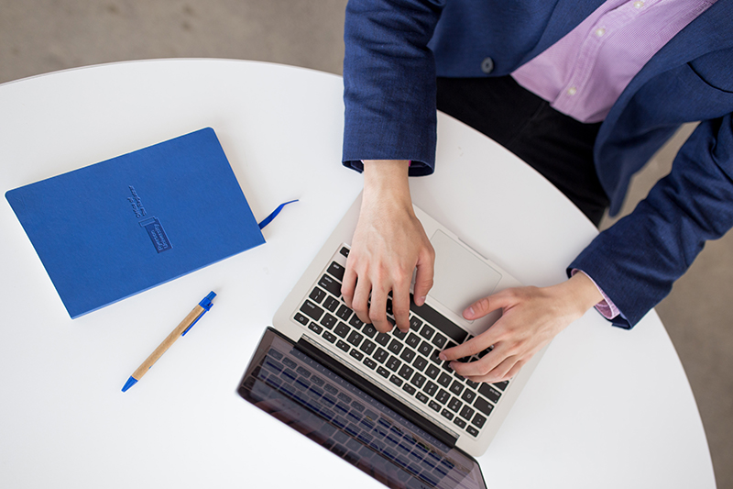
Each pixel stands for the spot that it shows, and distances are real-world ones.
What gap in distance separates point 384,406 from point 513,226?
366mm

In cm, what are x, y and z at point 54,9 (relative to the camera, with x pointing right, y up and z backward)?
(-94, 71, -129)

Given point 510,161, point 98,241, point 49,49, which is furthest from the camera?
point 49,49

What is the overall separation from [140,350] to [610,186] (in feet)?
3.14

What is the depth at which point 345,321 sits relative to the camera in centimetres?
64

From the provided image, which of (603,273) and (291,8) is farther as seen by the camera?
(291,8)

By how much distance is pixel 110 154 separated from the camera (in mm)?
654

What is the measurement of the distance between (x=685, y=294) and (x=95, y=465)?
1.72 metres

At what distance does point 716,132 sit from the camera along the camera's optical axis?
2.44ft

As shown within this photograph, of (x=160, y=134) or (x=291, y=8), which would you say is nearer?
(x=160, y=134)

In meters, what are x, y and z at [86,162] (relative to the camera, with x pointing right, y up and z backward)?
(-0.43, 0.12, -0.65)

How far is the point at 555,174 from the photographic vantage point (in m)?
0.92

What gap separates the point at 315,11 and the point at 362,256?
1116 mm

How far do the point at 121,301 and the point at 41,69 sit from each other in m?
1.07

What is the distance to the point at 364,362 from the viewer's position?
64 cm

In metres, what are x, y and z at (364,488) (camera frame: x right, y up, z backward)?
(0.00, -0.37, -0.66)

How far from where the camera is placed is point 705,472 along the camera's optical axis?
0.71m

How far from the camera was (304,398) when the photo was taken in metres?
0.57

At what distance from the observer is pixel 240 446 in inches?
25.1

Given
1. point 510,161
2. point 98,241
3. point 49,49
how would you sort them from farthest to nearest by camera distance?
1. point 49,49
2. point 510,161
3. point 98,241

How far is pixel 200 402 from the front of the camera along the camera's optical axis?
632mm

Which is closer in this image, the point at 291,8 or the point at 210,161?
the point at 210,161

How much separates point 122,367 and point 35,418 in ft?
0.44
